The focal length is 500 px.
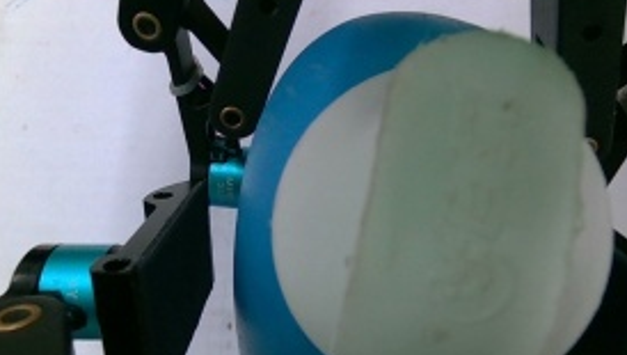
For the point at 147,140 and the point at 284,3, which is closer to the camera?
the point at 284,3

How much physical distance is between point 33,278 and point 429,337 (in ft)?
0.22

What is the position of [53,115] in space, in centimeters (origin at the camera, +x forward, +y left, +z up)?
(35.1, 18.2, 4.3)

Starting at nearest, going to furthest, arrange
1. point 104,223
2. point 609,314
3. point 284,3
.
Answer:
point 609,314
point 284,3
point 104,223

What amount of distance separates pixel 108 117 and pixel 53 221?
80mm

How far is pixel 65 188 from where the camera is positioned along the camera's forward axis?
344 mm

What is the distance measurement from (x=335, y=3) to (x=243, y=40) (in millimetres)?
255

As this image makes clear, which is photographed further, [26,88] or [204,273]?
[26,88]

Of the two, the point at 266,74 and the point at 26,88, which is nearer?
the point at 266,74

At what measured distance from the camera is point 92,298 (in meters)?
0.08

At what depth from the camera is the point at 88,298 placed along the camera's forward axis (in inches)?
3.22

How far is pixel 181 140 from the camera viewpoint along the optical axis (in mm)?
344

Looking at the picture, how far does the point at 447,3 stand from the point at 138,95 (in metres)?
0.22

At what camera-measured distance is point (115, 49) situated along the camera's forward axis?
1.162 feet

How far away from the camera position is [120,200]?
1.119ft

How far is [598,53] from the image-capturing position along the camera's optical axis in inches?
4.02

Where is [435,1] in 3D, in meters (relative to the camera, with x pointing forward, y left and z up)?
(0.348, -0.084, 0.121)

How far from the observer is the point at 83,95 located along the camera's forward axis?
351mm

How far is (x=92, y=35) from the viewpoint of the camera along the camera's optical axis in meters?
0.36

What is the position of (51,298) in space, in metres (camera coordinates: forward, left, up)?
(0.076, 0.040, -0.019)

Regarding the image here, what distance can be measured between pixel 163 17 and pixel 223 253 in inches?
9.22

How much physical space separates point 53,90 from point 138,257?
0.32 m

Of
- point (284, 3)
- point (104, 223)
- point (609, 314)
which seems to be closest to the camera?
point (609, 314)
